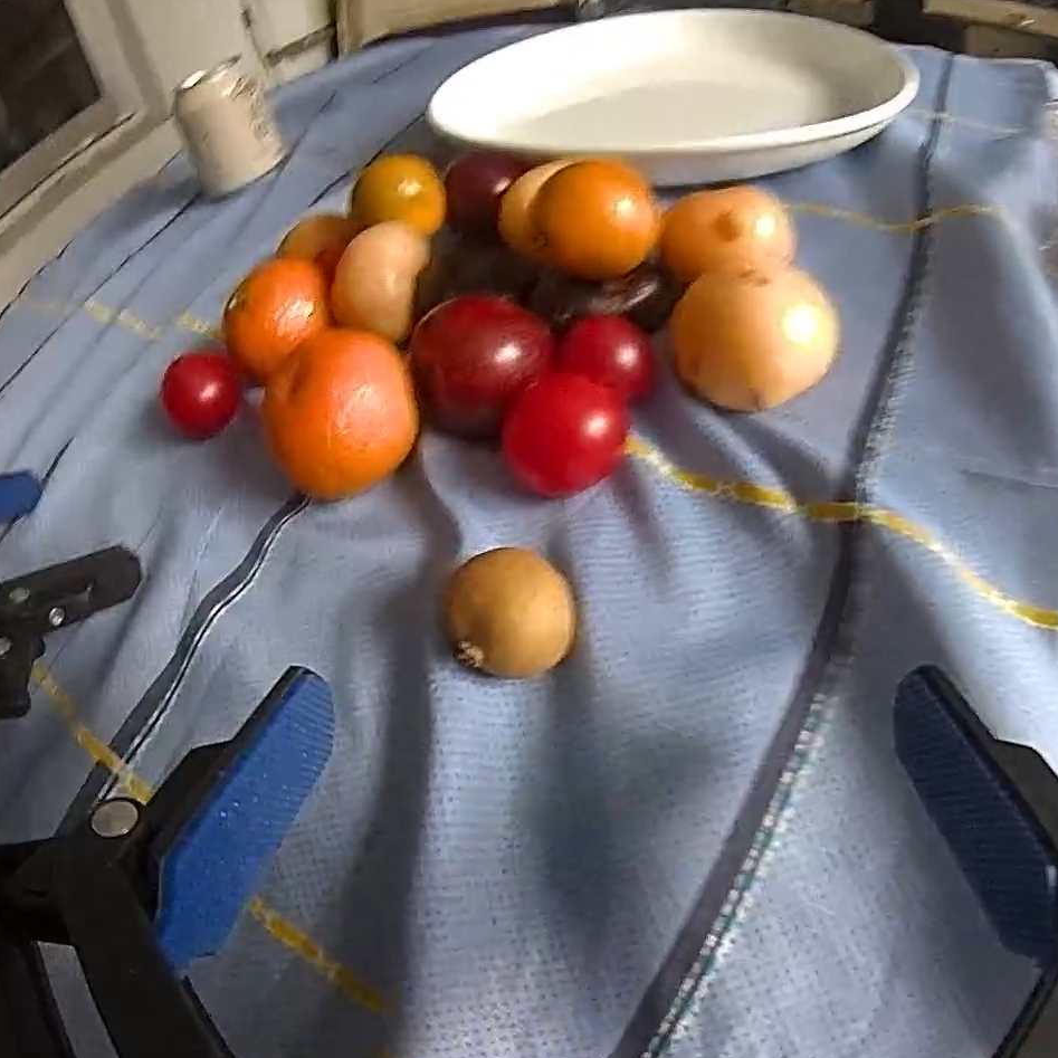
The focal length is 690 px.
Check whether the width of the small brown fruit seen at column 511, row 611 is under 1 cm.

No.

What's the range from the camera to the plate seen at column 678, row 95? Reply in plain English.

About 36.3 cm from the camera.

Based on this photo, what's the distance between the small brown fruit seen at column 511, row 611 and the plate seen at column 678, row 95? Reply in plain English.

Around 34.2 cm.

